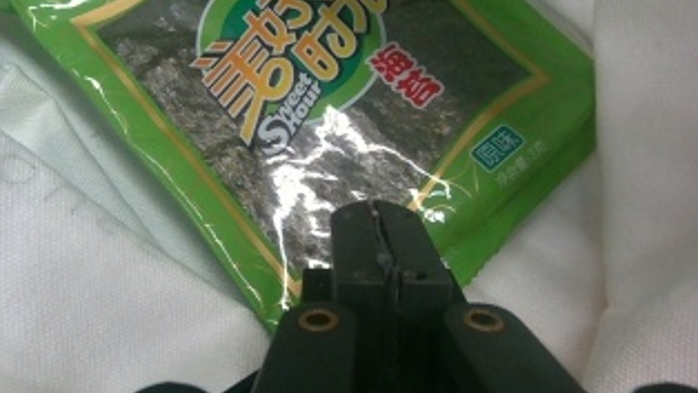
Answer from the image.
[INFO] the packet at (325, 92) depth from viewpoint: 4.9 in
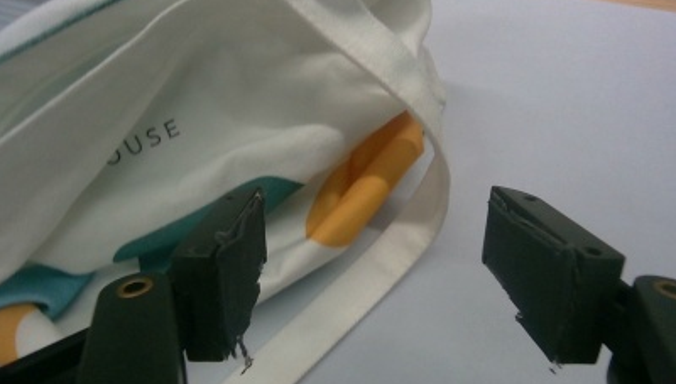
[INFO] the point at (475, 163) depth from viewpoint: 8.9 in
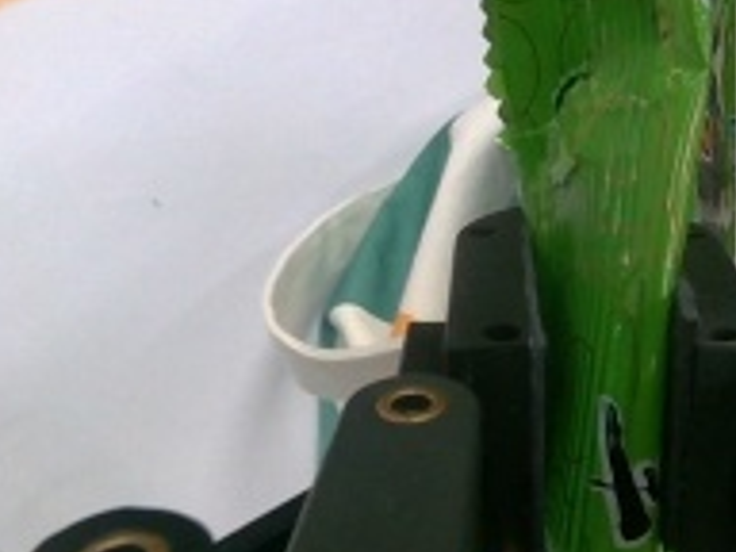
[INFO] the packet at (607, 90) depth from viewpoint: 3.8 in
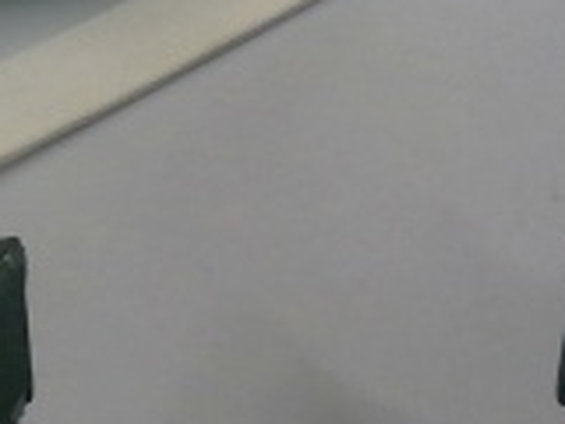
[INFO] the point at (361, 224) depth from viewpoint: 6.2 in
